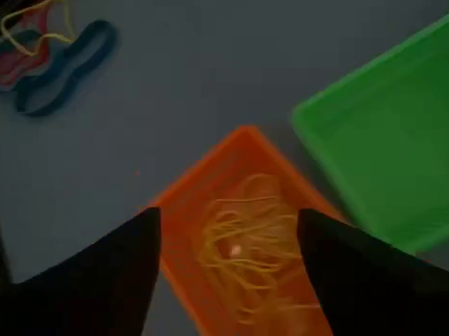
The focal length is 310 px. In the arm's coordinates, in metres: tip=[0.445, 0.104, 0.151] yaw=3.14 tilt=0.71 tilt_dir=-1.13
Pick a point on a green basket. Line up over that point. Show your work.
Green basket: at (411, 154)
Where the gripper would land: (285, 238)
Offset right in the image ~ 0.100 m
Offset up in the image ~ 0.061 m
Image right, in the arm's axes = (cos(yaw), sin(yaw)) = (cos(3.14), sin(3.14)) = (-1.000, 0.002)
Image up, in the arm's axes = (-sin(yaw), cos(yaw)) = (-0.002, -1.000)
Move = offset right * image right + offset up * image up = 0.100 * (-1.000, 0.002) + 0.061 * (-0.002, -1.000) = (-0.100, -0.061) m
New position = tip + move = (0.445, 0.104) + (-0.100, -0.061) = (0.345, 0.043) m
Distance to move = sqrt((-0.100)**2 + (-0.061)**2) = 0.117 m
Lined up before the move (within 0.02 m)? 0.117 >= 0.02, so no
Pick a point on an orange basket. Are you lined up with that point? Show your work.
Orange basket: at (183, 207)
Where the gripper would land: (285, 238)
Offset right in the image ~ -0.079 m
Offset up in the image ~ 0.026 m
Image right, in the arm's axes = (cos(yaw), sin(yaw)) = (cos(3.14), sin(3.14)) = (-1.000, 0.002)
Image up, in the arm's axes = (-sin(yaw), cos(yaw)) = (-0.002, -1.000)
Move = offset right * image right + offset up * image up = -0.079 * (-1.000, 0.002) + 0.026 * (-0.002, -1.000) = (0.079, -0.026) m
New position = tip + move = (0.445, 0.104) + (0.079, -0.026) = (0.524, 0.078) m
Distance to move = sqrt(0.079**2 + (-0.026)**2) = 0.083 m
Lined up (within 0.02 m)? 0.083 >= 0.02, so no
